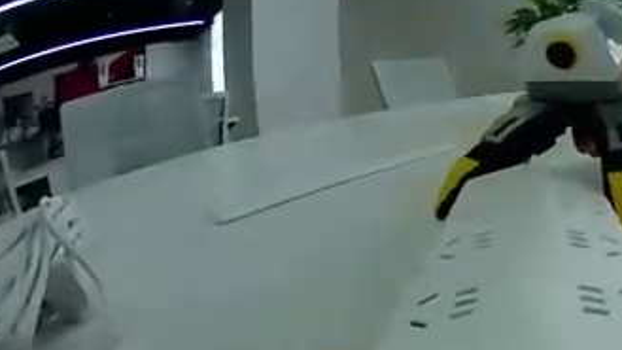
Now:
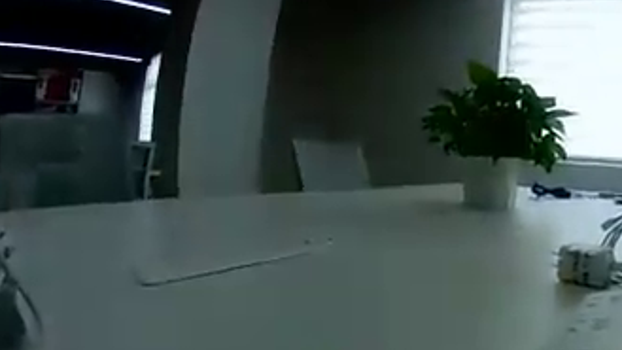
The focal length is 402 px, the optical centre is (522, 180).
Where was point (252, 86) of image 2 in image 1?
[324, 20]
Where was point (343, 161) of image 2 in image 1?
[427, 76]
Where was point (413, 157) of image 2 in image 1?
[498, 68]
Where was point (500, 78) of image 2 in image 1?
out of view
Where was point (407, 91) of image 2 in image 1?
[485, 3]
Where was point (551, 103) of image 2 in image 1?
out of view
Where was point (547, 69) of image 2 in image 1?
out of view
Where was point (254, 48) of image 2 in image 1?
out of view
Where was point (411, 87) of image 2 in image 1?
out of view
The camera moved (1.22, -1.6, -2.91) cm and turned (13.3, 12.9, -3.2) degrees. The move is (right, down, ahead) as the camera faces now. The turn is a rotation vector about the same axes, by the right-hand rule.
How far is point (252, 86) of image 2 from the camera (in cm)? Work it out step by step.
Same point in image 1: (324, 20)
Lens distortion: too large to triangulate
Depth by eye ≈ 266.3 cm
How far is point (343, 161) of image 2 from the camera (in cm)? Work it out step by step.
Same point in image 1: (427, 76)
Lens distortion: too large to triangulate
Depth by eye ≈ 161.8 cm
